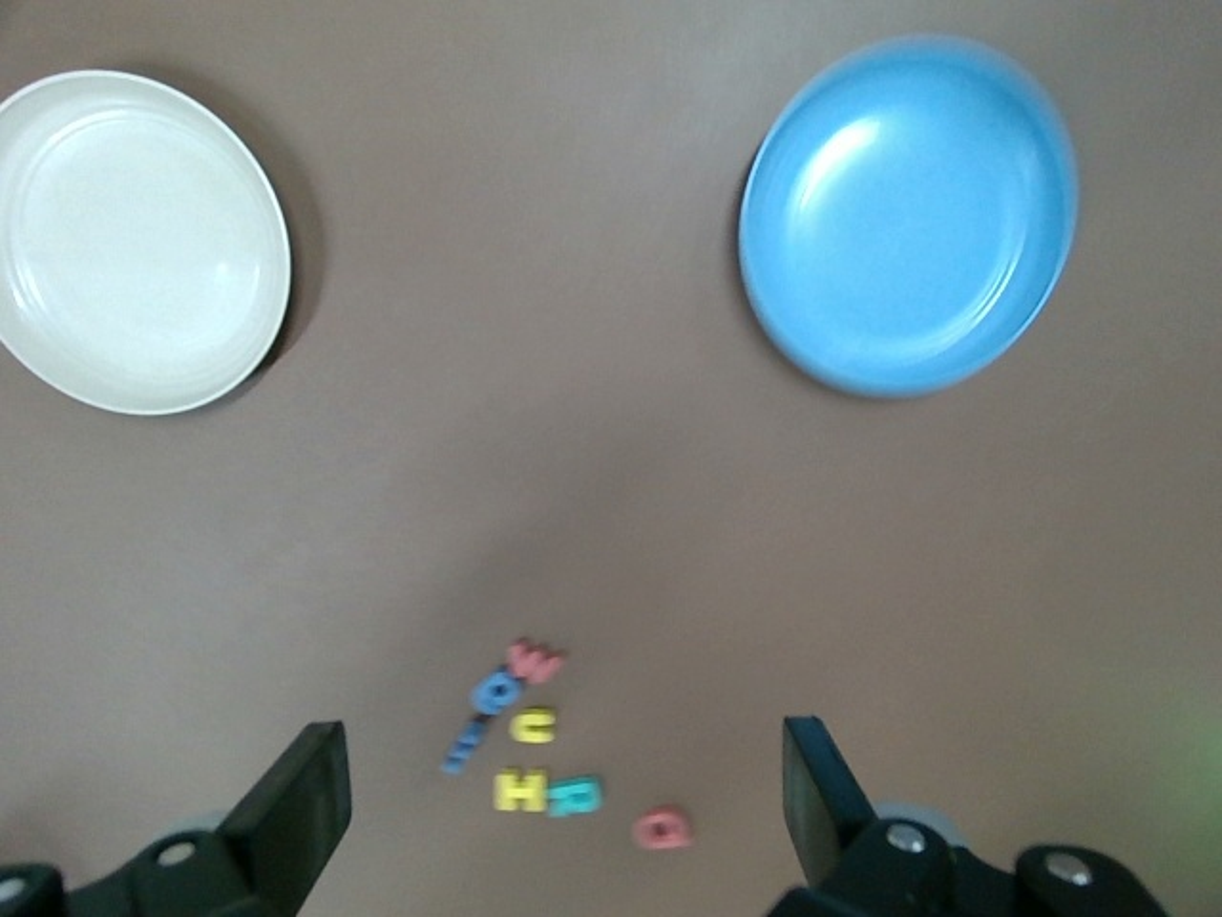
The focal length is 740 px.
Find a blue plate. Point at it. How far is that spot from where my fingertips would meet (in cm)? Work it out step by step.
Where the fingertips would meet: at (566, 730), depth ≈ 16.4 cm
Blue plate: at (909, 201), depth ≈ 45.0 cm
Forward = object depth - fingertip depth = 45.0 - 16.4 = 28.6 cm
Right of the fingertips ≈ 19.1 cm
Down from the fingertips ≈ -21.9 cm
Total distance = √(forward² + right² + down²) = √(28.6² + 19.1² + (-21.9)²) = 40.8 cm
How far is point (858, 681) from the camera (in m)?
0.533
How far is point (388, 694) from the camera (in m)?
0.535
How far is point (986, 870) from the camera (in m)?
0.105
